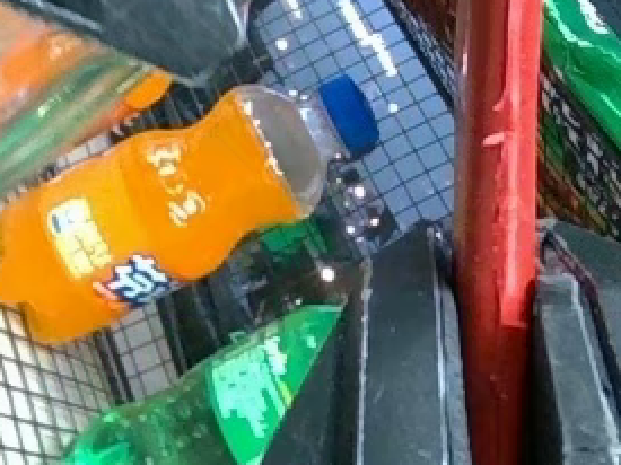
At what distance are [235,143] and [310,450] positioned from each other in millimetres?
288

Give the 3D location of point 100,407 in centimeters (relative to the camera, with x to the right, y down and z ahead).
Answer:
(-9.0, 7.5, 40.1)

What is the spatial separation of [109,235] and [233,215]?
47mm

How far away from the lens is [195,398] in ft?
1.035

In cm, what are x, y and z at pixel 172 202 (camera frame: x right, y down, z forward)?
(-5.2, -1.2, 34.7)

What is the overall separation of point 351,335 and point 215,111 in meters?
0.295

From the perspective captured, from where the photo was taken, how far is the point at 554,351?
7.1 cm

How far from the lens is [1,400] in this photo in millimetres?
329

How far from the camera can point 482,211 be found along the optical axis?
0.254ft

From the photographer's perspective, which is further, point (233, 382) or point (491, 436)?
point (233, 382)

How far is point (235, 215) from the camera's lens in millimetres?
350

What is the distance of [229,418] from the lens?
0.305 meters

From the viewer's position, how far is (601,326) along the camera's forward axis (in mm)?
73

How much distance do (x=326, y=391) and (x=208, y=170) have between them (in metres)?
0.281

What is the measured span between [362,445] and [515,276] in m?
0.021

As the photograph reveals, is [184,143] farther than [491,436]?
Yes

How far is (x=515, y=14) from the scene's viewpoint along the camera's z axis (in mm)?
76

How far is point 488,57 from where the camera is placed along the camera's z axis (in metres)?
0.077

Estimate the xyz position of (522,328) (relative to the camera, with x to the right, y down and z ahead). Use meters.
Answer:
(0.018, 0.008, 0.077)

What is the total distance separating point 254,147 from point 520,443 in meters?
0.282
